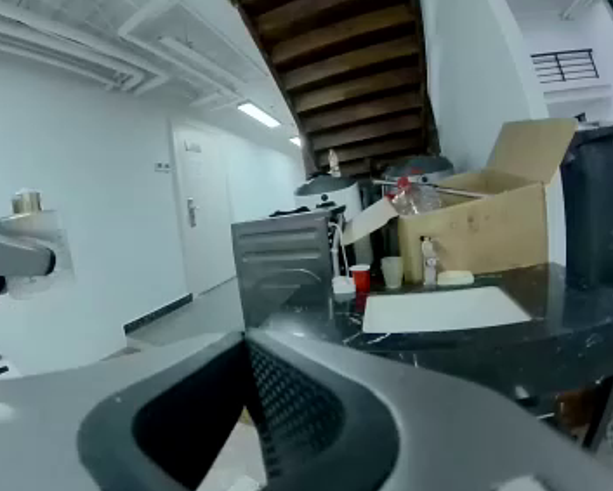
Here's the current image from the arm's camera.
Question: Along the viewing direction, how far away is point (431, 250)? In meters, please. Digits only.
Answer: 0.93

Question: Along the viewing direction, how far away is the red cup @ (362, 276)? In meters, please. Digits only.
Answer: 0.99

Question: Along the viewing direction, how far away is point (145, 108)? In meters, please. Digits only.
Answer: 2.07

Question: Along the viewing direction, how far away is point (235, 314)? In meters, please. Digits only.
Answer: 2.46

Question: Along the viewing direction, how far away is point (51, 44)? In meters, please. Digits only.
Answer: 0.87

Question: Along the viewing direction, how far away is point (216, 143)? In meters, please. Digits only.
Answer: 3.24

